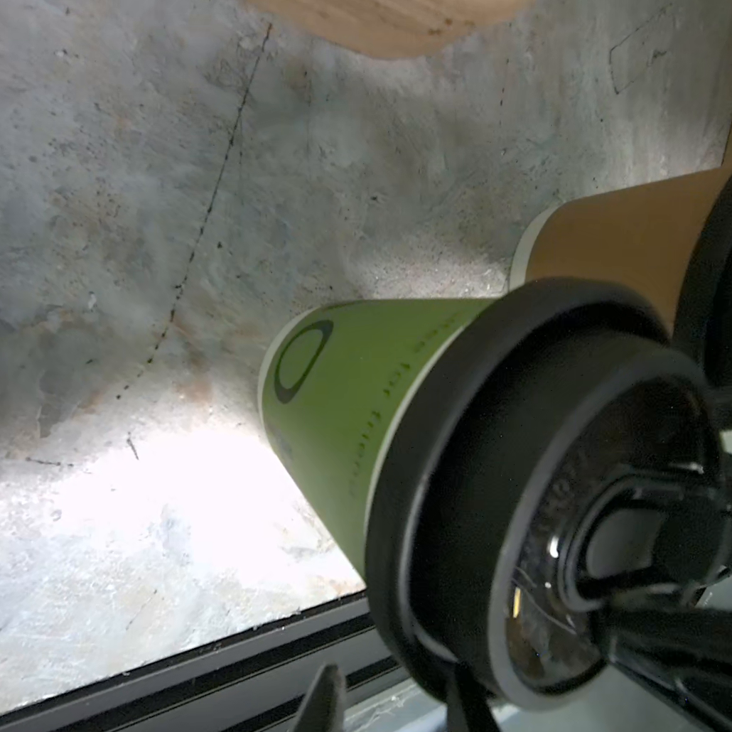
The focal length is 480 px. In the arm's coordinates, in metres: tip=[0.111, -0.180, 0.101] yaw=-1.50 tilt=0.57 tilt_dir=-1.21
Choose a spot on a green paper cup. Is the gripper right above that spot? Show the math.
Green paper cup: at (347, 397)
Where the gripper would land: (233, 486)
Offset right in the picture: about 0.009 m
Offset up in the picture: about 0.047 m
Picture right, in the arm's axes = (cos(yaw), sin(yaw)) = (cos(-1.50), sin(-1.50)) = (0.071, -0.997)
Picture up, in the arm's axes = (-sin(yaw), cos(yaw)) = (0.997, 0.071)
Move = offset right * picture right + offset up * picture up = 0.009 * (0.071, -0.997) + 0.047 * (0.997, 0.071) = (0.047, -0.006) m
New position = tip + move = (0.111, -0.180) + (0.047, -0.006) = (0.158, -0.186) m
Distance to move = sqrt(0.047^2 + (-0.006)^2) = 0.047 m
Lined up (within 0.02 m)? 0.047 >= 0.02, so no
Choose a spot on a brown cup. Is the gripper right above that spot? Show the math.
Brown cup: at (613, 248)
Where the gripper would land: (233, 486)
Offset right in the picture: about 0.133 m
Offset up in the picture: about 0.078 m
Picture right, in the arm's axes = (cos(yaw), sin(yaw)) = (cos(-1.50), sin(-1.50)) = (0.071, -0.997)
Picture up, in the arm's axes = (-sin(yaw), cos(yaw)) = (0.997, 0.071)
Move = offset right * picture right + offset up * picture up = 0.133 * (0.071, -0.997) + 0.078 * (0.997, 0.071) = (0.087, -0.127) m
New position = tip + move = (0.111, -0.180) + (0.087, -0.127) = (0.198, -0.307) m
Distance to move = sqrt(0.087^2 + (-0.127)^2) = 0.154 m
Lined up (within 0.02 m)? 0.154 >= 0.02, so no
